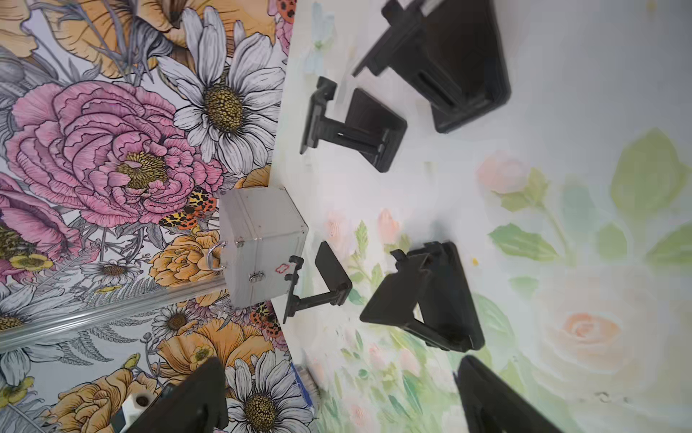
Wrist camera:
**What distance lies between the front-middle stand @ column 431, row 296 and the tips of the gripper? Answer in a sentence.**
Distance is 9.2 inches.

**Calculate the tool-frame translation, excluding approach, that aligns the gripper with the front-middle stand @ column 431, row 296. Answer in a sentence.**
Go 4.3 inches right and 4.6 inches down.

